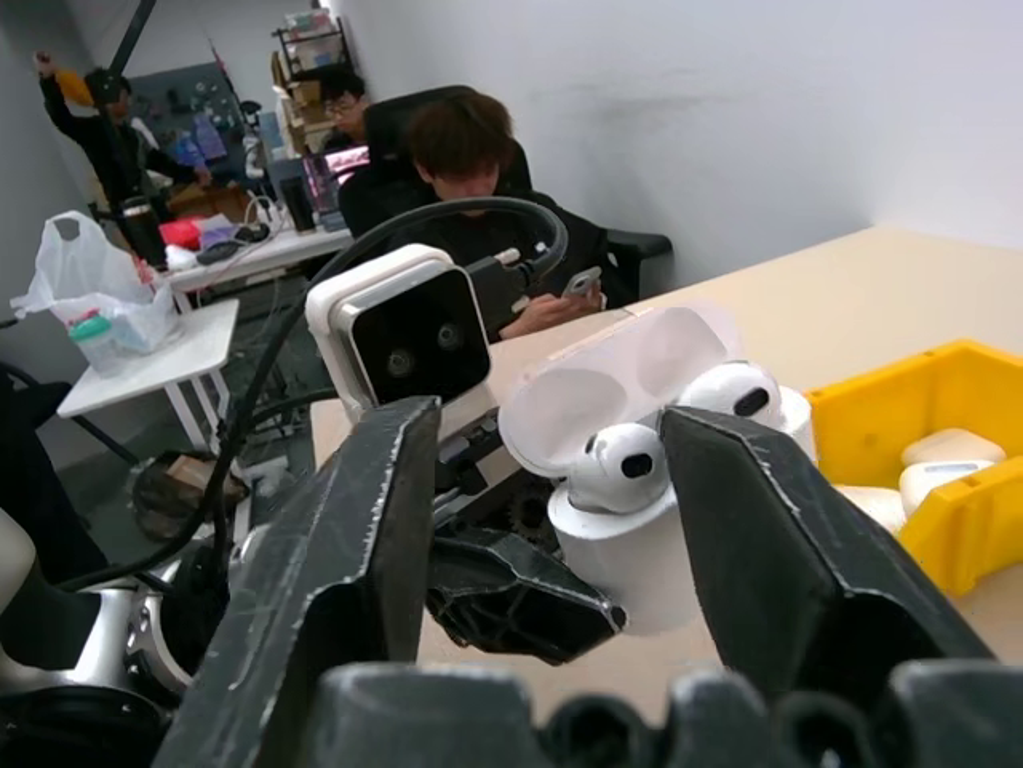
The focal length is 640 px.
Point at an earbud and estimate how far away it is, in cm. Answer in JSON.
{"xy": [619, 476], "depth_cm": 10.9}
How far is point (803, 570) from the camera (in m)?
0.06
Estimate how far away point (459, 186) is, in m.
1.30
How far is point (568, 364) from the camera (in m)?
0.11
